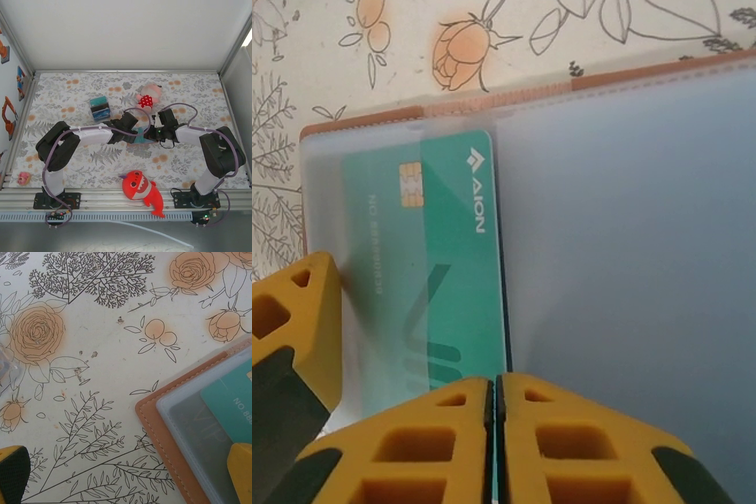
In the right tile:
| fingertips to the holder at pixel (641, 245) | 0.04m. |
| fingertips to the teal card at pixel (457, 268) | 0.03m. |
